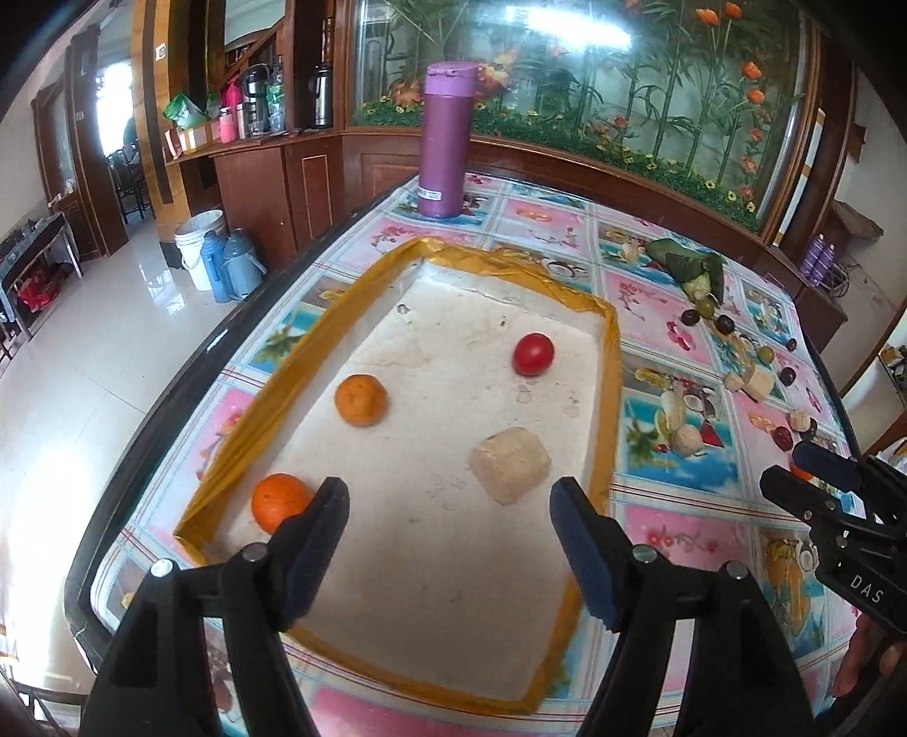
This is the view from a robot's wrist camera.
**Which way, leftward or rightward in the camera's view, must the orange at (360, 400) be slid to knock into the pale chunk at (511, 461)?**
rightward

**First claim: the pale chunk is closer to the camera than the purple flask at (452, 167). Second claim: the purple flask is closer to the camera than the pale chunk. Which should be accepted, the second claim or the first claim?**
the first claim

**After mirroring the image top-to-bottom, which would appear higher, the purple flask or the pale chunk?**
the pale chunk

**Sweeping a ruler's edge top-to-bottom across the picture, which object does it meet first, the pale chunk or the purple flask?**
the purple flask

**Counting objects from the left edge of the photo, would the pale chunk be counted before the orange at (360, 400)?**
no

**In a depth map from this camera where larger values mean farther, would the purple flask have a larger value than the pale chunk?**
yes

